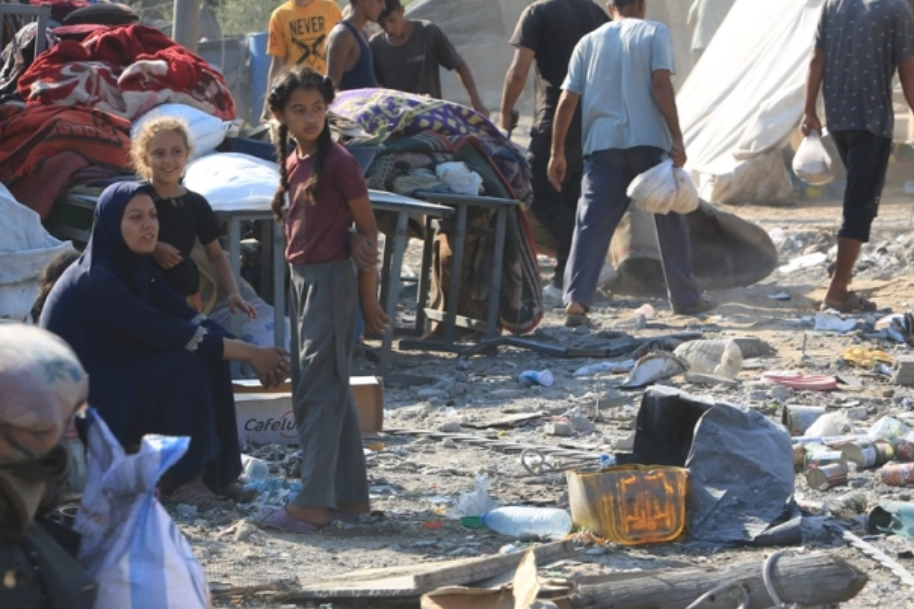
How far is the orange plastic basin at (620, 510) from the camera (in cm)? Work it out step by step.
Edge pixels: (568, 504), (687, 504)
True span ≈ 37.8 cm
Span in the image = 687 − 568 = 119 px
Focal length ≈ 3420 px
Depth = focal length × true span ÷ span in the image = 3420 × 37.8 ÷ 119 = 1086.4 cm
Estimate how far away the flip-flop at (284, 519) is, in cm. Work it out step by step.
Edge pixels: (261, 519), (319, 530)
True span ≈ 19.8 cm
Span in the image = √((319 − 261)² + (530 − 519)²) = 59 px
Depth = focal length × true span ÷ span in the image = 3420 × 19.8 ÷ 59 = 1147.7 cm
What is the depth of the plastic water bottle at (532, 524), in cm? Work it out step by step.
Edge pixels: (483, 521), (572, 522)
True span ≈ 29.5 cm
Span in the image = √((572 − 483)² + (522 − 521)²) = 89 px
Depth = focal length × true span ÷ span in the image = 3420 × 29.5 ÷ 89 = 1133.6 cm
